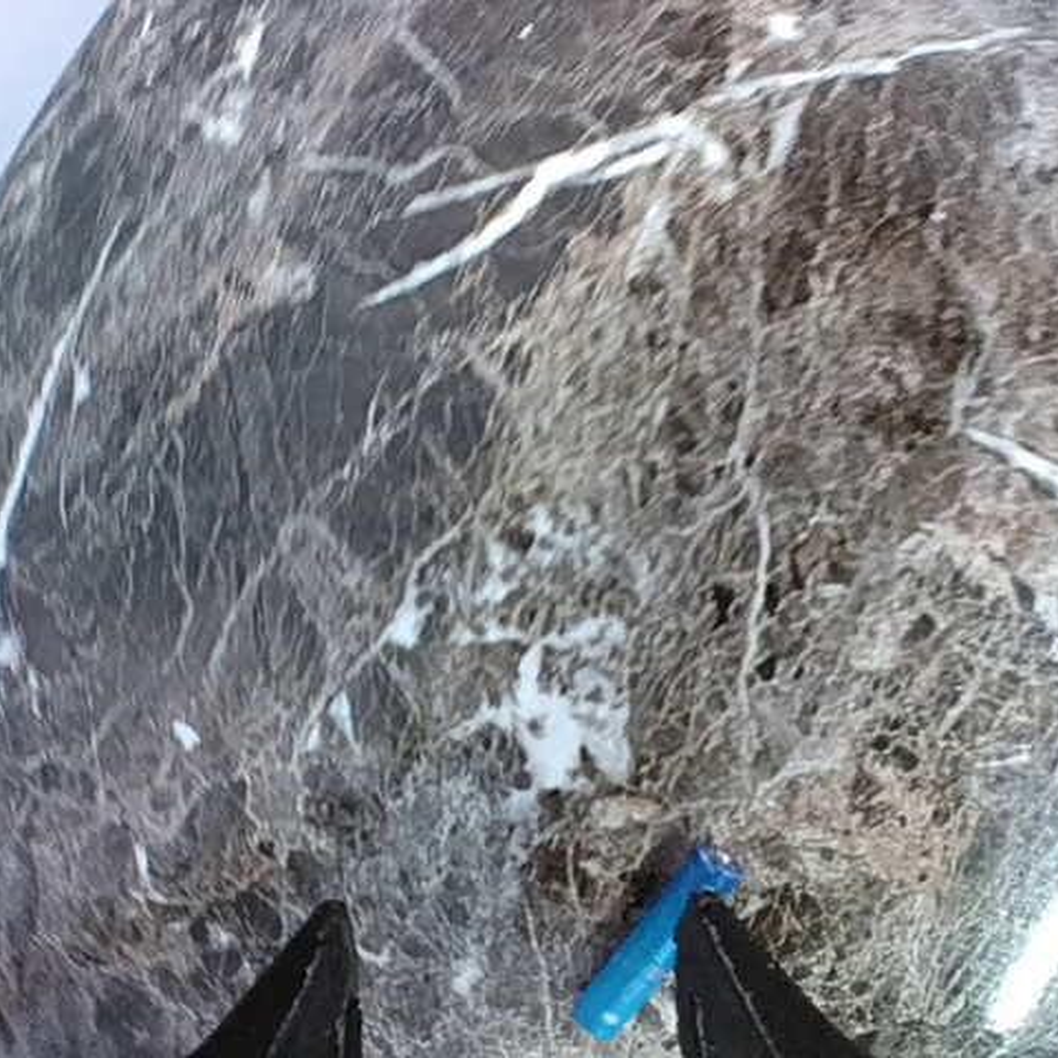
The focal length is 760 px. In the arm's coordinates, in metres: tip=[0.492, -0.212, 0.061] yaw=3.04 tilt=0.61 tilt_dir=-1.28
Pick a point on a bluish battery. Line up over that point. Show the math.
Bluish battery: pixel (653, 977)
Going straight down, the gripper lands at: (575, 851)
Offset right in the image ≈ 0.015 m
Offset up in the image ≈ -0.023 m
Image right, in the arm's axes = (cos(yaw), sin(yaw)) = (cos(3.04), sin(3.04)) = (-0.995, 0.101)
Image up, in the arm's axes = (-sin(yaw), cos(yaw)) = (-0.101, -0.995)
Move = offset right · image right + offset up · image up = 0.015 · (-0.995, 0.101) + (-0.023) · (-0.101, -0.995) = (-0.013, 0.024) m
Goal = tip + move = (0.492, -0.212) + (-0.013, 0.024) = (0.479, -0.188) m
Length of the move = √((-0.013)² + 0.024²) = 0.027 m
Already lined up (within 0.02 m)? 0.027 ≥ 0.02, so no
